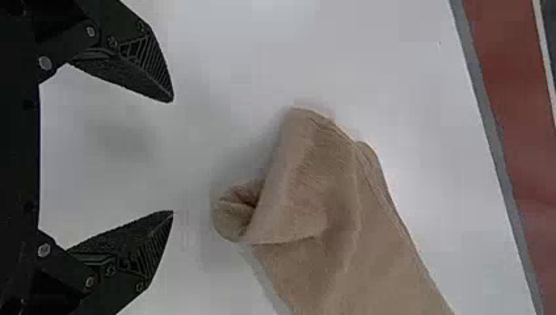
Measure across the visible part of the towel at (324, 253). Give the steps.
Real size ≈ 16.7 cm
Edge pixels: (279, 296), (388, 196)
Size in pixels = √((388 - 279)² + (296 - 196)²) = 148 px
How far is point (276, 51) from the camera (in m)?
0.27
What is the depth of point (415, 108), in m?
0.36
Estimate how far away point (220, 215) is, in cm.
25.9
